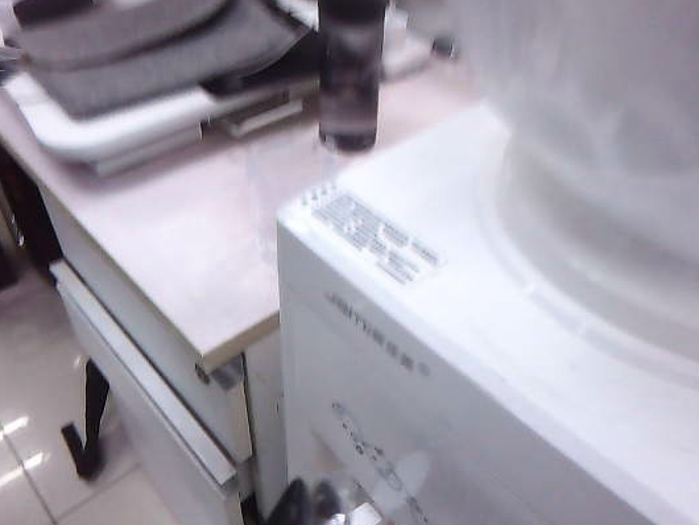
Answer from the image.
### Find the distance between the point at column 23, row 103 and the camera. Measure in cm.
Around 68.0 cm.

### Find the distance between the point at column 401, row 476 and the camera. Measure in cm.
Around 30.7 cm.

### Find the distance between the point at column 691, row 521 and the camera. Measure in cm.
Around 18.9 cm.

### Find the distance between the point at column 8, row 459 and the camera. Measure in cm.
Around 126.4 cm.

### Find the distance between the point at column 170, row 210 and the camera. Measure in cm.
Around 63.5 cm.

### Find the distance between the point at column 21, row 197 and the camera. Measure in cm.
Around 143.6 cm.

